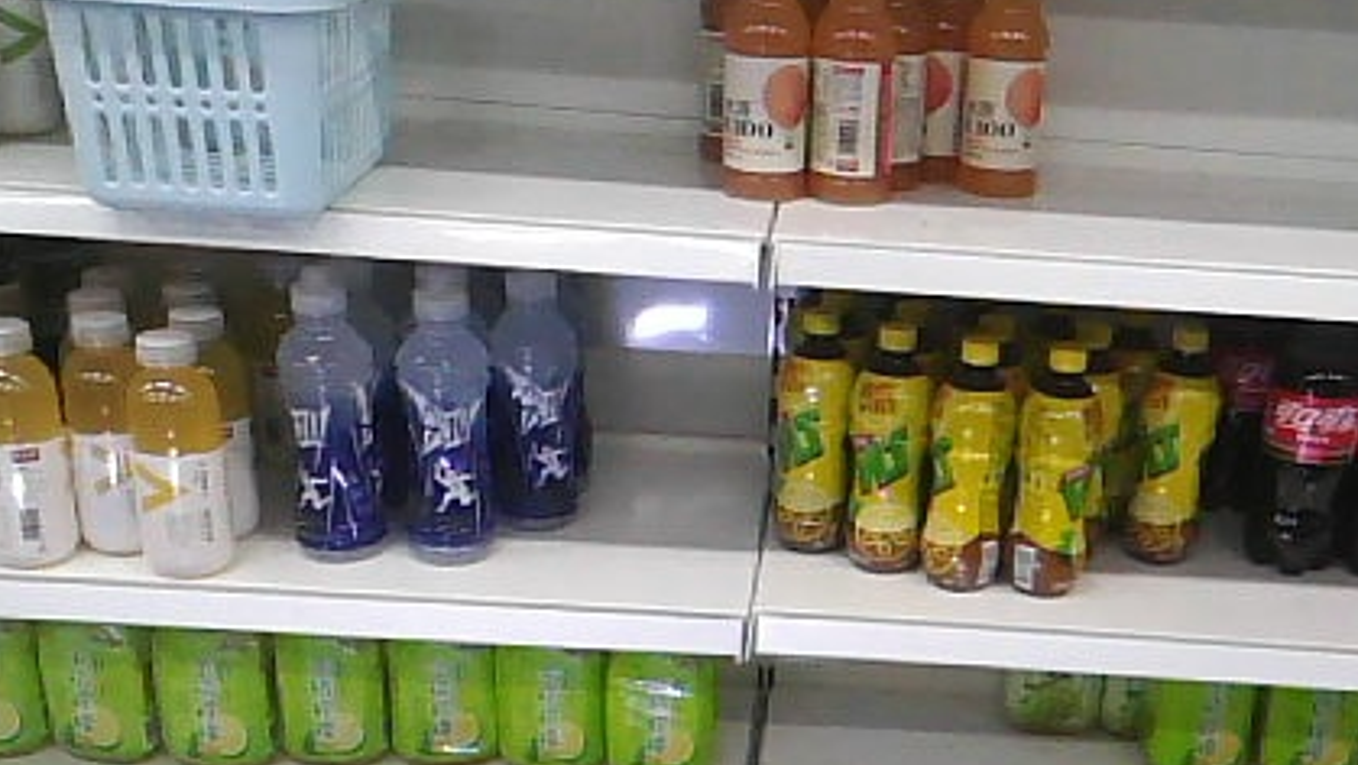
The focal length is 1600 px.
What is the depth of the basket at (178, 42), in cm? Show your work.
Actual size: about 22.6 cm
Edge pixels: (52, 35), (385, 55)
Size in pixels = sqrt((385 - 52)^2 + (55 - 35)^2) = 334 px
Distance from the camera = focal length * actual size / size in pixels = 1600 * 22.6 / 334 = 108.3 cm
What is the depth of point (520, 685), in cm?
144.5
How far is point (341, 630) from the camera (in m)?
1.25
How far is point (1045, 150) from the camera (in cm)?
144.4
